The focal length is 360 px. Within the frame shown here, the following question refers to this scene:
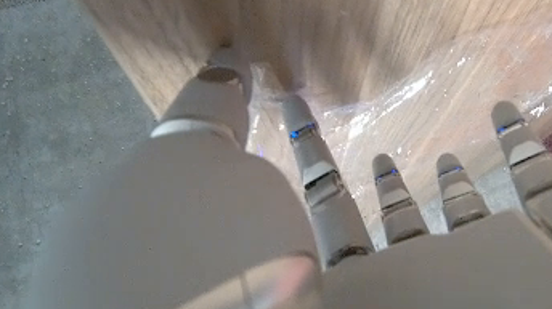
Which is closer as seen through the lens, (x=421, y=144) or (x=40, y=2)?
(x=421, y=144)

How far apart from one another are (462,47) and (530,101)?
266 mm

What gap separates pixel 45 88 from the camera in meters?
0.962

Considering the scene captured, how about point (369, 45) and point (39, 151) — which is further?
point (39, 151)

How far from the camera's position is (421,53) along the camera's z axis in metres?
0.202

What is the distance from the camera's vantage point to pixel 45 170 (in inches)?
36.20

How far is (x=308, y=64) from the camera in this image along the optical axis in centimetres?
17.4

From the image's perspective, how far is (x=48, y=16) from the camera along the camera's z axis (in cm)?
100.0

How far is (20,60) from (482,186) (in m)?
1.142

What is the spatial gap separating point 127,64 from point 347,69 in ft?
0.335

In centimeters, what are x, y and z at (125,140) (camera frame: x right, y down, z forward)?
(-33.9, -3.2, 95.1)

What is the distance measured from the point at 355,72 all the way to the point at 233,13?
3.35 inches

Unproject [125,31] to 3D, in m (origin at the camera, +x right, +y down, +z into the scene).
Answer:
(-0.045, -0.036, 0.128)

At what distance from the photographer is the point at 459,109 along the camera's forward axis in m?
0.318

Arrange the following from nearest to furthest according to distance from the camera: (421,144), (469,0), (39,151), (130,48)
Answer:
(130,48), (469,0), (421,144), (39,151)

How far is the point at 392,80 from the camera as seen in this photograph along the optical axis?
219 mm

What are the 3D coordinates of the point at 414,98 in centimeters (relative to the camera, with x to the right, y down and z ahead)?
(10.5, -3.9, 25.4)

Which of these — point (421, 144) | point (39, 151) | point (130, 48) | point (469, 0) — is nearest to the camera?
point (130, 48)

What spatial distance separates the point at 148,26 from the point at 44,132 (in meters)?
0.931

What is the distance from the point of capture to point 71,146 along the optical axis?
0.937 metres

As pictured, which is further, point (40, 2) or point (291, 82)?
point (40, 2)

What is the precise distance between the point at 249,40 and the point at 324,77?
5.5 cm

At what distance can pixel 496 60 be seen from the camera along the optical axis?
25.2 cm
